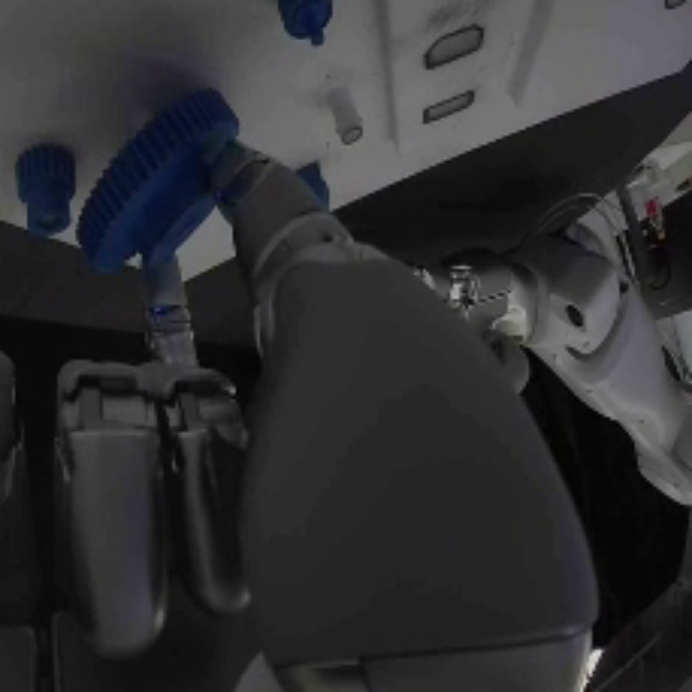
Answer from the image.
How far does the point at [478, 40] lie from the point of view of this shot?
The point at [478, 40] sits about 13.4 cm away.
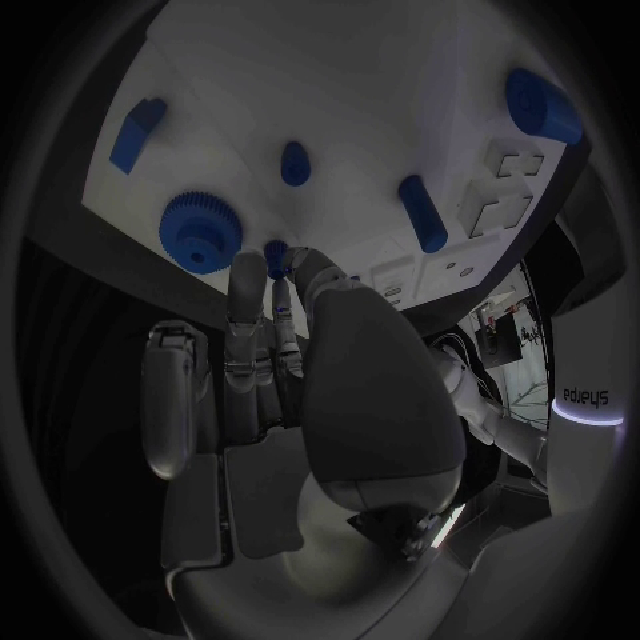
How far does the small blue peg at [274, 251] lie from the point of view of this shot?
The small blue peg at [274, 251] sits about 13.5 cm away.
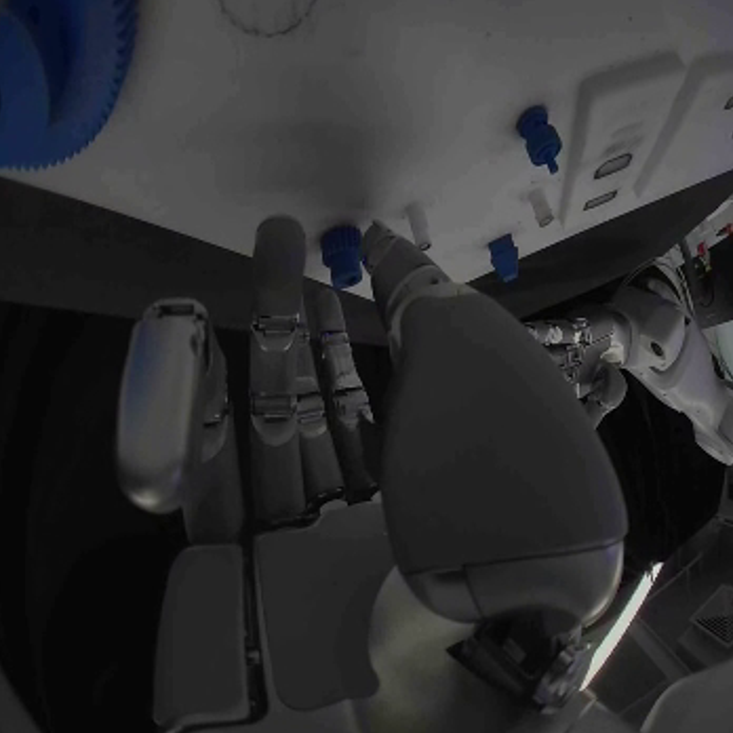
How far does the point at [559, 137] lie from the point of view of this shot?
The point at [559, 137] sits about 7.7 cm away.
